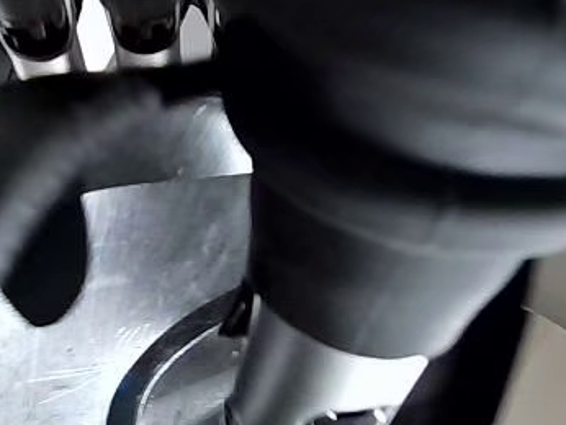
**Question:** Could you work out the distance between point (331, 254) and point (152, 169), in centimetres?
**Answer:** They're about 4.8 cm apart.

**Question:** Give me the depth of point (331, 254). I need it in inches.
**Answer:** Roughly 2.6 in.

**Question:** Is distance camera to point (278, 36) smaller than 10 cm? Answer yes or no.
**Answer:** yes

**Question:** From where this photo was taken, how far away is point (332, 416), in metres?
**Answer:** It's 0.092 m away.

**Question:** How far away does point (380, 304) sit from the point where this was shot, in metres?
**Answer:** 0.069 m or so.

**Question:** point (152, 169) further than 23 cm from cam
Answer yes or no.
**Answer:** no

